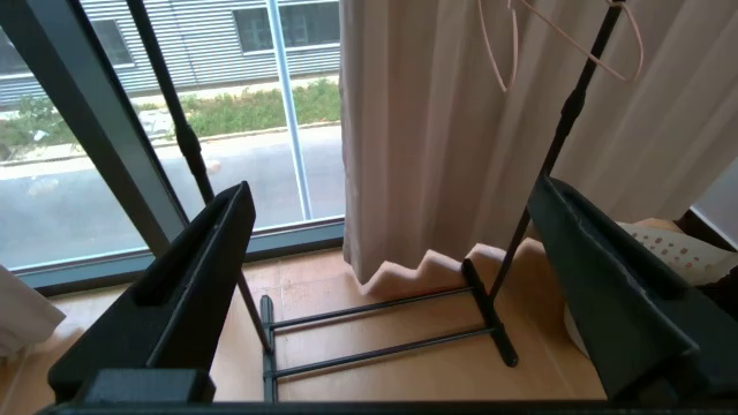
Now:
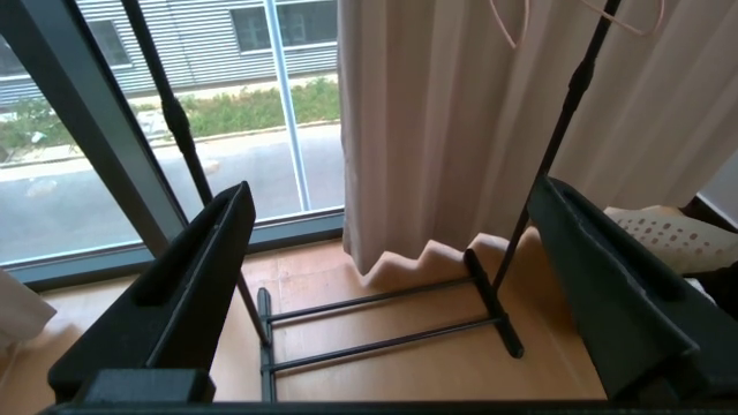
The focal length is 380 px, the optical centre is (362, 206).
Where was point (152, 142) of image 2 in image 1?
[154, 141]
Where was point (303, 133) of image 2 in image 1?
[305, 134]
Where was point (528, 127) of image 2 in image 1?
[531, 140]
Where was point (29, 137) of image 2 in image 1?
[31, 136]
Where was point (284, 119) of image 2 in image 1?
[285, 120]
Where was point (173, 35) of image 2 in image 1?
[176, 35]
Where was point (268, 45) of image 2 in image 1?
[270, 46]
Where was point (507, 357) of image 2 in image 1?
[502, 366]
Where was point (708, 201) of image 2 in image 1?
[701, 214]
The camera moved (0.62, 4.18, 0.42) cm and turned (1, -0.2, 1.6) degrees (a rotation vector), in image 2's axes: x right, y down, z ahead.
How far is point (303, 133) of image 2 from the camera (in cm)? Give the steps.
Same point in image 1: (305, 134)
Lens distortion: small
With the camera's turn undone = (305, 134) rotated by (-1, 0.2, -1.6) degrees = (305, 142)
Disparity in y = 142 - 133 = 9 px, too small to triangulate
Depth by eye ≈ 134.6 cm
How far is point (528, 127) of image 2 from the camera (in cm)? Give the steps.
Same point in image 1: (531, 140)
Lens distortion: small
With the camera's turn undone = (531, 140) rotated by (-1, 0.2, -1.6) degrees = (530, 142)
Disparity in y = 142 - 127 = 15 px
Pixels from centre = 142 - 206 = -64 px
Depth = (focal length * move down - pixels from centre * move ahead) / disparity = (380 * 4.18 - (-64) * 0.42) / 15 = (1588.4 - (-26.88)) / 15 = 1615.28 / 15 = 107.7 cm
